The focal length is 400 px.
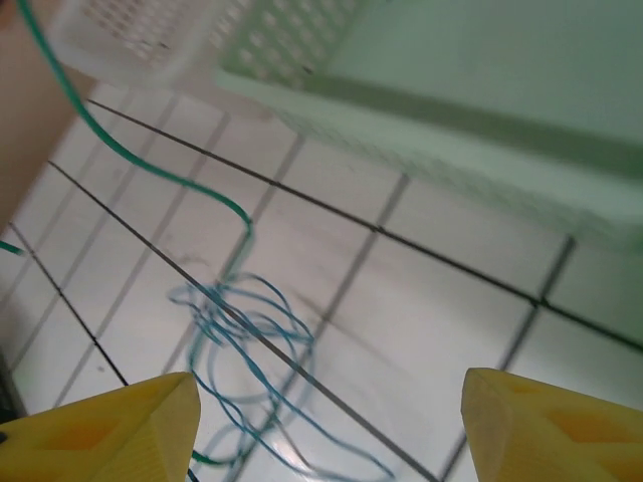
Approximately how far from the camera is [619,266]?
18.0 cm

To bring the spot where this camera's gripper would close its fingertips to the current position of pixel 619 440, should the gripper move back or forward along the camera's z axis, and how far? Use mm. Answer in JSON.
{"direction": "back", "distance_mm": 31}

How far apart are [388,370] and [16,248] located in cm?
51.9

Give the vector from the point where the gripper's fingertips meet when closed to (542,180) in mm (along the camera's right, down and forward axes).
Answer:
(71, -56, 38)

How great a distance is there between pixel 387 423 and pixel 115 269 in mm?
298

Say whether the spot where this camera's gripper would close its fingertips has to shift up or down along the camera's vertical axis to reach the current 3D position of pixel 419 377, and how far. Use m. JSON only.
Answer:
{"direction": "down", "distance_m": 0.035}

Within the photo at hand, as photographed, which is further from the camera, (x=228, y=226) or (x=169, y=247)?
(x=169, y=247)

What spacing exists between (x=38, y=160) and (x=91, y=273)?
314 mm

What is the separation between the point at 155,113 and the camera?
1.444 feet

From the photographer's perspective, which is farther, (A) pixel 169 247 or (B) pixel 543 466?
(A) pixel 169 247

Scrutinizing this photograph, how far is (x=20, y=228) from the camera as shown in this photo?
1.706 feet

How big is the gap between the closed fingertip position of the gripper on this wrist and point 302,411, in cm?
15.7

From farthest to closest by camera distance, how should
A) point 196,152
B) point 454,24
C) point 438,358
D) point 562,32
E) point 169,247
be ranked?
1. point 196,152
2. point 169,247
3. point 454,24
4. point 562,32
5. point 438,358

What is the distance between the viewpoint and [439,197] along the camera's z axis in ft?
0.77

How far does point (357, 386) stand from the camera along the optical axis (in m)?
0.22

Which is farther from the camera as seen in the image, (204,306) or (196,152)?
(196,152)

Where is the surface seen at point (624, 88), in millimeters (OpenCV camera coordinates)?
(156, -80, 202)

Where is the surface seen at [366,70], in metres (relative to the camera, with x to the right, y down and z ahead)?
(0.034, -0.131, 0.296)

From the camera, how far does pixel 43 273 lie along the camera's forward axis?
0.45 metres

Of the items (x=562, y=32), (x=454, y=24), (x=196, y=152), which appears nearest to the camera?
(x=562, y=32)

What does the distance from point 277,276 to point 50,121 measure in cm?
52.3

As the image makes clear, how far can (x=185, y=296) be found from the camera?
0.32 m

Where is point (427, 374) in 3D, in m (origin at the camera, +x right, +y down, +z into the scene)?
(0.056, 0.068, 0.207)

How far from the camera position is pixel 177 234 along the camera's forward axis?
35.0cm

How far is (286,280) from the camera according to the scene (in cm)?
27.3

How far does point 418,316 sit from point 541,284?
6.3cm

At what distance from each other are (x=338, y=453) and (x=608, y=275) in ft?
0.53
